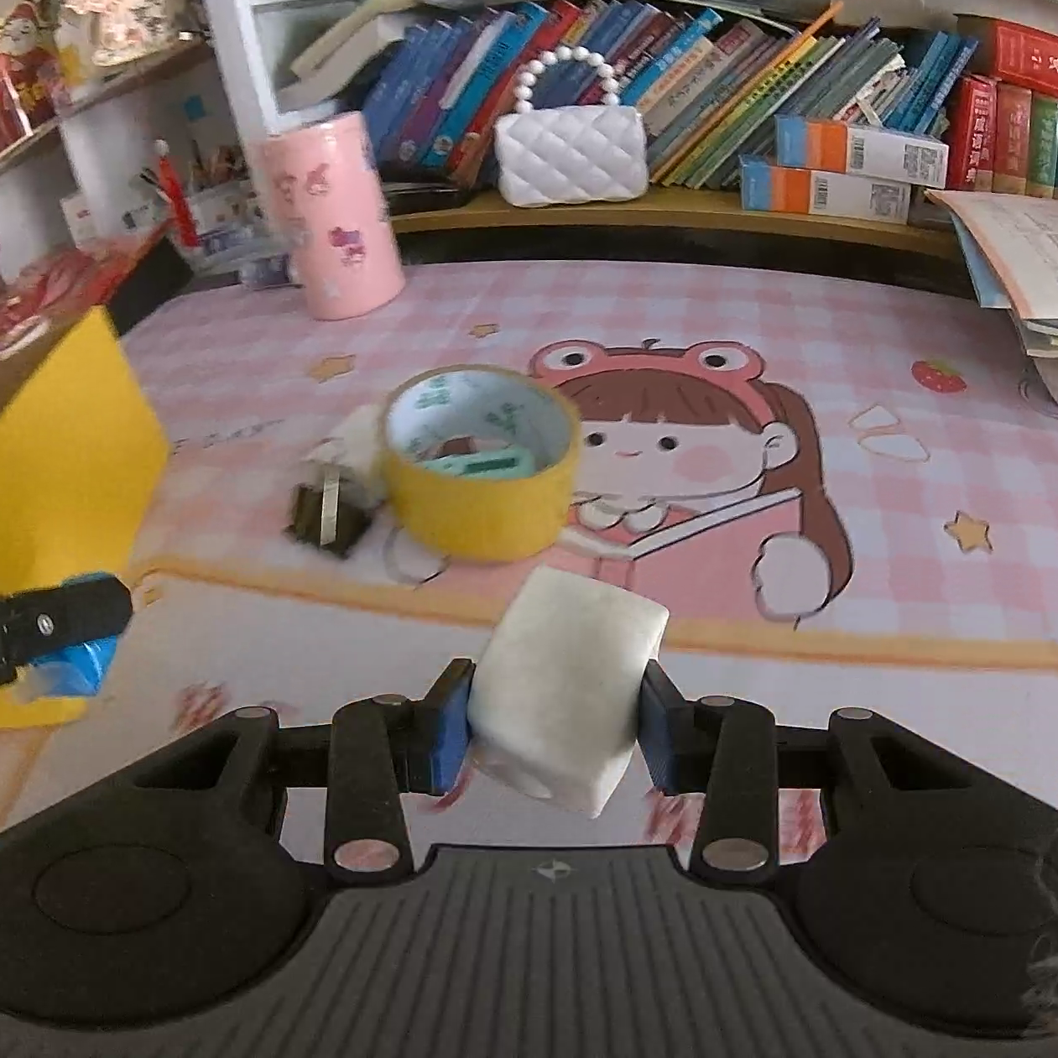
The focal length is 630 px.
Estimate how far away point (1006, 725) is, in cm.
18.0
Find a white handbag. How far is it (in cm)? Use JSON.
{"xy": [555, 154], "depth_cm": 46.0}
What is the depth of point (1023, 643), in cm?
20.1
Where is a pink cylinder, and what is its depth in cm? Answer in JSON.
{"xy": [331, 215], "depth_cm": 41.5}
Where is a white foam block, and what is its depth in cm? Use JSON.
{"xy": [560, 669], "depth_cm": 12.9}
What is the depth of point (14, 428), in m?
0.214
